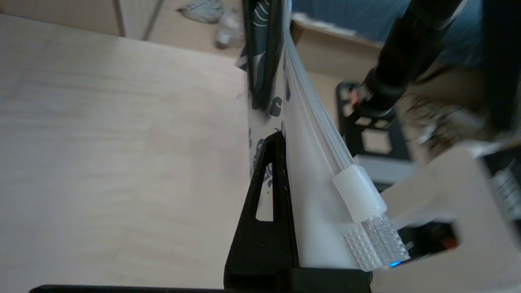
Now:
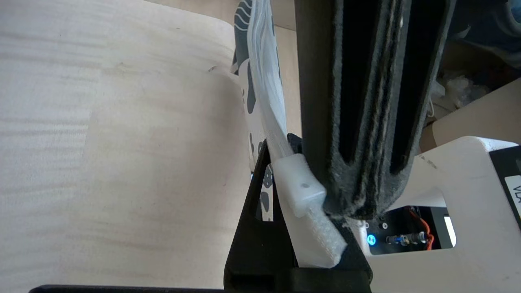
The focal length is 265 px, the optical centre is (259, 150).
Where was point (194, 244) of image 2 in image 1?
[219, 223]
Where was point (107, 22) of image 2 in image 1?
[164, 65]
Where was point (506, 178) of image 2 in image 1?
[490, 180]
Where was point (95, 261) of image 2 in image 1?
[146, 228]
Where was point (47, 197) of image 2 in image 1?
[118, 181]
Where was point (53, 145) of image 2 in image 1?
[124, 147]
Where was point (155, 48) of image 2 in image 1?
[197, 82]
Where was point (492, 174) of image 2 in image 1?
[479, 178]
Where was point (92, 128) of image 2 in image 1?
[150, 136]
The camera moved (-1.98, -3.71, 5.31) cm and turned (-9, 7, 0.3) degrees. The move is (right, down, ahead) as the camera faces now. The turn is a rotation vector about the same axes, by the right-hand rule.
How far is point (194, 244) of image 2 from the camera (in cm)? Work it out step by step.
In image 1: (219, 223)
Lens distortion: small
Corrected for the turn = (219, 223) rotated by (9, -7, -0.3) degrees = (187, 181)
Disparity in y = 181 − 244 = -63 px
Pixels from centre = 181 − 150 = 31 px
Depth = (focal length × move down − pixels from centre × move ahead) / disparity = (265 × (-3.71) − 31 × 5.31) / (-63) = (-983.15 − 164.61) / (-63) = -1147.76 / (-63) = 18.2 cm
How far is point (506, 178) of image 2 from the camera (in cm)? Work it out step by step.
In image 1: (490, 180)
Lens distortion: small
Corrected for the turn = (490, 180) rotated by (9, -7, -0.3) degrees = (437, 136)
Disparity in x = 437 − 506 = -69 px
Pixels from centre = 437 − 259 = 178 px
Depth = (focal length × move right − pixels from centre × move ahead) / disparity = (265 × (-1.98) − 178 × 5.31) / (-69) = (-524.7 − 945.18) / (-69) = -1469.88 / (-69) = 21.3 cm
